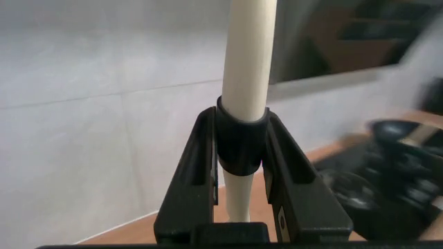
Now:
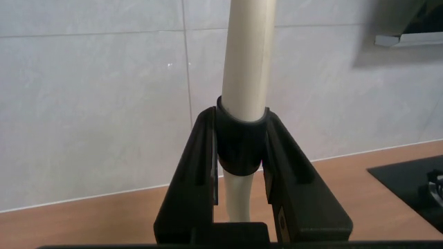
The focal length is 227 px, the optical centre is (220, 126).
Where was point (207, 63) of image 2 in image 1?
[142, 116]
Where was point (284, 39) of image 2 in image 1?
[200, 92]
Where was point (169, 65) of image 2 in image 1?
[110, 121]
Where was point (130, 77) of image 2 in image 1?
[74, 134]
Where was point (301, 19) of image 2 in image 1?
[210, 77]
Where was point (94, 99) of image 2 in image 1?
[38, 158]
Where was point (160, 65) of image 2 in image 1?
[102, 122]
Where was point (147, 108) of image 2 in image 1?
[92, 159]
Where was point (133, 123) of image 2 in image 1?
[79, 174]
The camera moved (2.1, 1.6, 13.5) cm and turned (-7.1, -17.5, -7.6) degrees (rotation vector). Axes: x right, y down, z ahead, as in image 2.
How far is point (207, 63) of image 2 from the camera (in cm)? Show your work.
Same point in image 1: (142, 116)
Lens distortion: small
With the camera's turn undone = (142, 116) rotated by (7.1, 17.5, 7.6) degrees = (217, 83)
Parallax in y = 83 - 63 = 20 px
Pixels from centre = 83 - 126 = -43 px
Depth = (focal length × move down - pixels from centre × move ahead) / parallax = (227 × 1.6 - (-43) × 13.5) / 20 = (363.2 - (-580.5)) / 20 = 943.7 / 20 = 47.2 cm
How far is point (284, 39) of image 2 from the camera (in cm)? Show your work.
Same point in image 1: (200, 92)
Lens distortion: small
With the camera's turn undone = (200, 92) rotated by (7.1, 17.5, 7.6) degrees = (277, 64)
Parallax in y = 64 - 39 = 25 px
Pixels from centre = 64 - 126 = -62 px
Depth = (focal length × move down - pixels from centre × move ahead) / parallax = (227 × 1.6 - (-62) × 13.5) / 25 = (363.2 - (-837)) / 25 = 1200.2 / 25 = 48.0 cm
